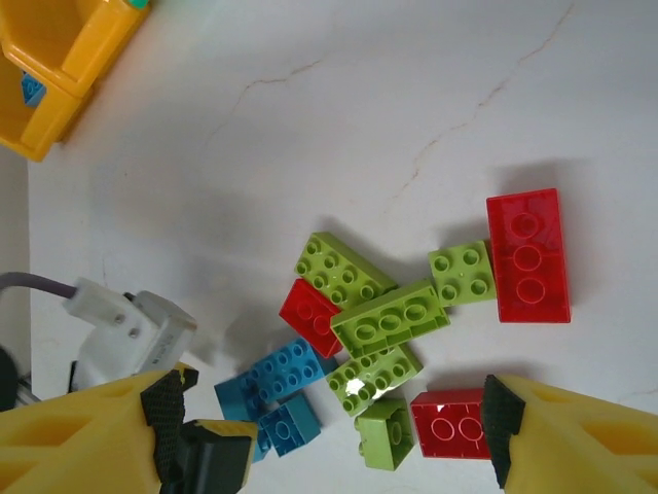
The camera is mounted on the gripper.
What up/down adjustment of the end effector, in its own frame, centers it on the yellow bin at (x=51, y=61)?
Up: 0.059 m.
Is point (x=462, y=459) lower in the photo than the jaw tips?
Yes.
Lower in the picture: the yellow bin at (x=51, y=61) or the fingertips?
The fingertips.
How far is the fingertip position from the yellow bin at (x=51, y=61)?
About 0.446 m.
